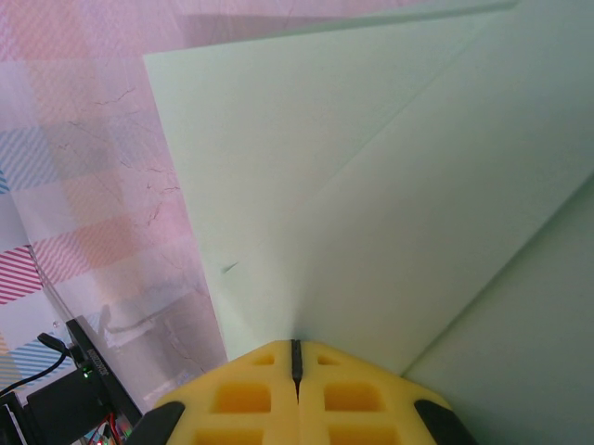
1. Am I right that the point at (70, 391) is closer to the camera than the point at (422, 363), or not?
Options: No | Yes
No
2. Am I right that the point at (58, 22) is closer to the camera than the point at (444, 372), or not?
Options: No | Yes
No
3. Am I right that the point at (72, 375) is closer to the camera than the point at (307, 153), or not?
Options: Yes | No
No
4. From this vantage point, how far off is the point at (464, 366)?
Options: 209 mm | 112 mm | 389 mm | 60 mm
60 mm
